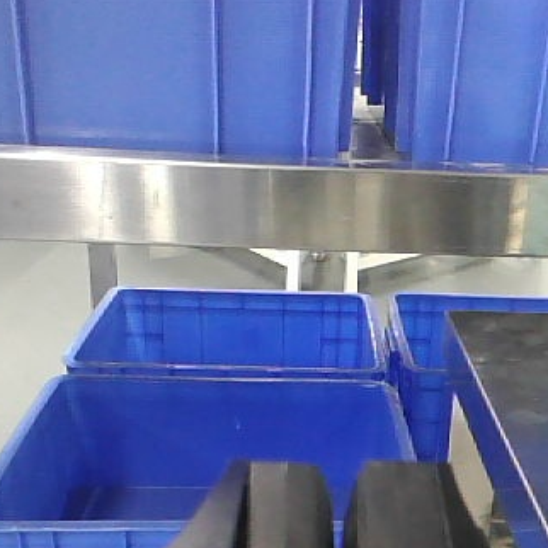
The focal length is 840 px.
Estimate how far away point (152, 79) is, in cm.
59.8
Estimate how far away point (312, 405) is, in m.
1.086
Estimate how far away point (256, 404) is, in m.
1.073
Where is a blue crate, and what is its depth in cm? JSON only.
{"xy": [147, 332], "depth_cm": 136.5}
